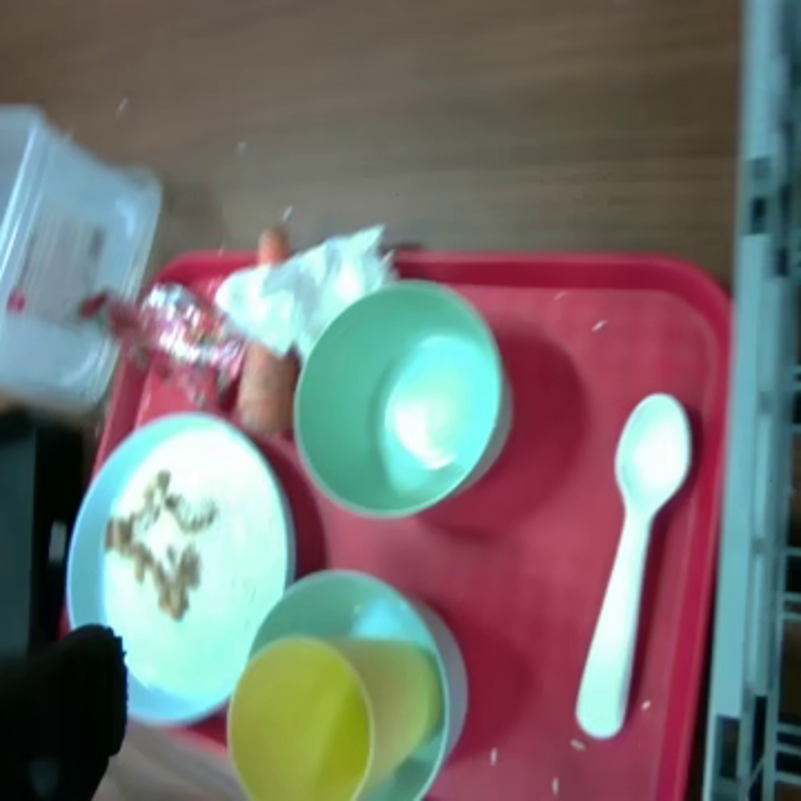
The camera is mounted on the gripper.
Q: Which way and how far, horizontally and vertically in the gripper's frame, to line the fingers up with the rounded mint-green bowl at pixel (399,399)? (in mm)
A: 39 left and 100 down
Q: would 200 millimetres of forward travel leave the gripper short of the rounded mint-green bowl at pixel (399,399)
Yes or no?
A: yes
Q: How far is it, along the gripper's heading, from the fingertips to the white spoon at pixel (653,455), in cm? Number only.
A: 22.3
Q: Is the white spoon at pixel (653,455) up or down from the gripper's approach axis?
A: down
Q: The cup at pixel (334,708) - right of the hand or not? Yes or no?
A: no
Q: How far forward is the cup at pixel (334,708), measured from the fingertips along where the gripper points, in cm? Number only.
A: 16.6
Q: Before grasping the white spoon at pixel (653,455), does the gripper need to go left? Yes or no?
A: no
